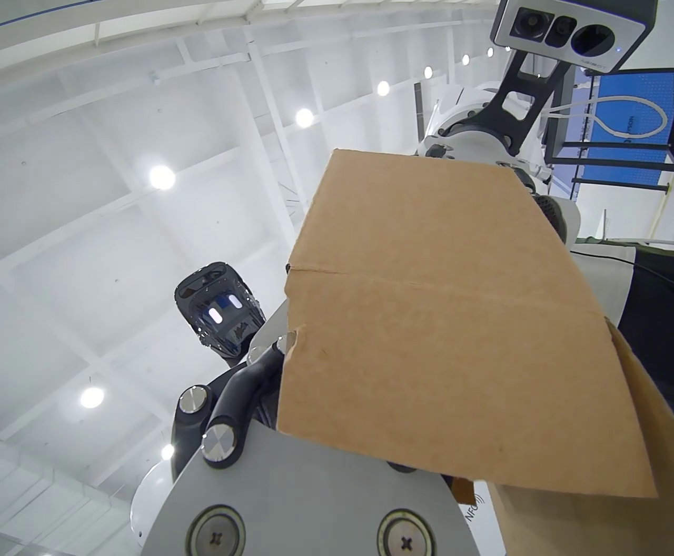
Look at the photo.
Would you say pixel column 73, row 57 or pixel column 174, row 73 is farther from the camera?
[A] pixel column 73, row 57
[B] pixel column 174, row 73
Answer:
[B] pixel column 174, row 73
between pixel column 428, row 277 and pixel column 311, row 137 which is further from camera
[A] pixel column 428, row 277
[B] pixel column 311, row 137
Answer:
[B] pixel column 311, row 137
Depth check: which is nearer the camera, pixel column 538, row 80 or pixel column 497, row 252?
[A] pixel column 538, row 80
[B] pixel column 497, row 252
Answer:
[B] pixel column 497, row 252
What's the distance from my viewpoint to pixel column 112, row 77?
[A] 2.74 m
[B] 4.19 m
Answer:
[A] 2.74 m
